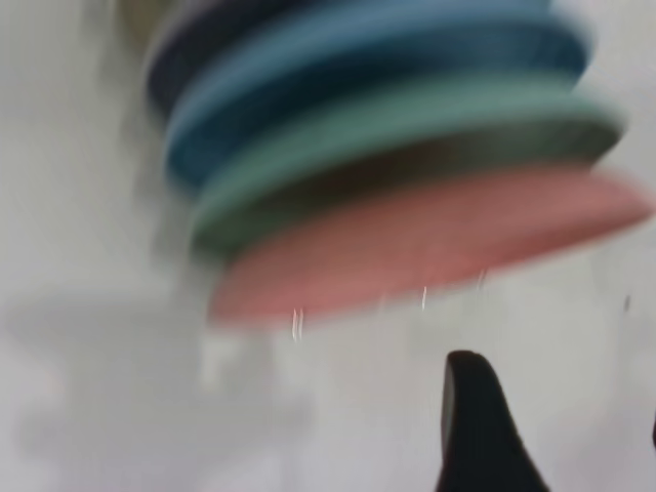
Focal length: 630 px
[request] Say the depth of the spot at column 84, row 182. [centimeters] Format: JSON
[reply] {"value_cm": 33.5}
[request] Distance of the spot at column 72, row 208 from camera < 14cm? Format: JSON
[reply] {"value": false}
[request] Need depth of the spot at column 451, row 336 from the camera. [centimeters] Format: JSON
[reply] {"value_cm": 37.8}
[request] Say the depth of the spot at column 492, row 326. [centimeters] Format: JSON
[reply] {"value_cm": 38.7}
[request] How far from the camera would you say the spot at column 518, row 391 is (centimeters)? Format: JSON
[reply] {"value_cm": 38.1}
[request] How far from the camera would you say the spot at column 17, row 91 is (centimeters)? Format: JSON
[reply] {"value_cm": 33.6}
